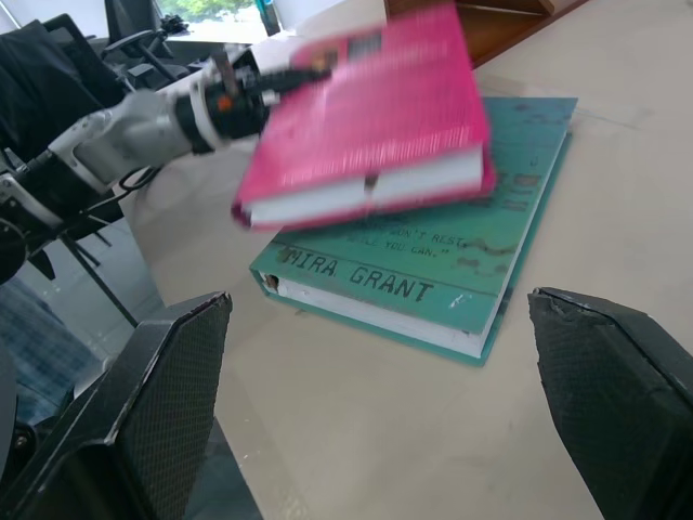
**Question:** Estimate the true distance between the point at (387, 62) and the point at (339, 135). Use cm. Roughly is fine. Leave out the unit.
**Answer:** 10

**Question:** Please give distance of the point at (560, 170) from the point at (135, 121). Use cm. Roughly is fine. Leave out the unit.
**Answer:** 35

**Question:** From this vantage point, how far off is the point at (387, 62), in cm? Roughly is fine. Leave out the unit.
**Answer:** 34

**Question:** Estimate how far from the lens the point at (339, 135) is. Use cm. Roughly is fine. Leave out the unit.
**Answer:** 28

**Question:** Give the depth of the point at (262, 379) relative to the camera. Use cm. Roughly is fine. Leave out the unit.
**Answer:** 27

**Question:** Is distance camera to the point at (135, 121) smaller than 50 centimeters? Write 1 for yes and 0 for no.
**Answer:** 1

